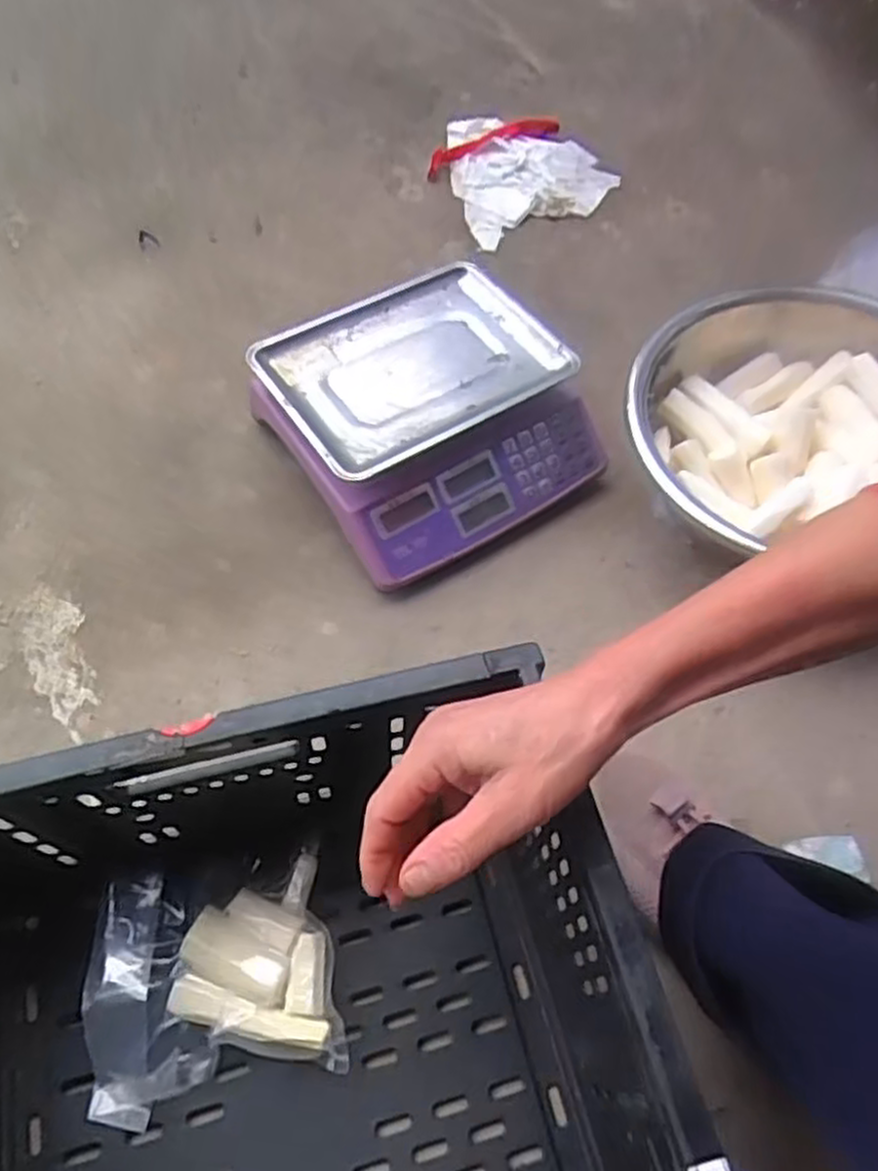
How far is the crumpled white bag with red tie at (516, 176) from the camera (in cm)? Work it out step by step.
Opposite edges: (449, 185), (620, 185)
Real size ≈ 26.5 cm
Apparent size = 620 − 449 = 171 px
Focal length ≈ 780 px
Depth = focal length × real size ÷ apparent size = 780 × 26.5 ÷ 171 = 120.9 cm
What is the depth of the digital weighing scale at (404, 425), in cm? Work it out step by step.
Opposite edges: (308, 479), (565, 343)
Real size ≈ 29.9 cm
Apparent size = √((565 − 308)² + (479 − 343)²) = 291 px
Depth = focal length × real size ÷ apparent size = 780 × 29.9 ÷ 291 = 80.1 cm
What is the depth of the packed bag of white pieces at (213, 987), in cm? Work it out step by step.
Opposite edges: (80, 1008), (334, 970)
Real size ≈ 17.5 cm
Apparent size = √((334 − 80)² + (1008 − 970)²) = 257 px
Depth = focal length × real size ÷ apparent size = 780 × 17.5 ÷ 257 = 53.1 cm
